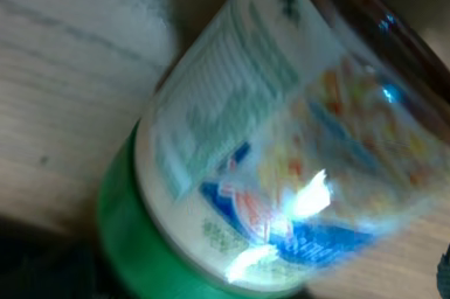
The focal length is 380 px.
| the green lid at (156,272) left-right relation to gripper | left |
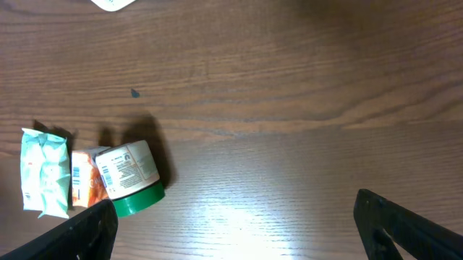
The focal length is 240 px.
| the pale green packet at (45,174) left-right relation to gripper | left |
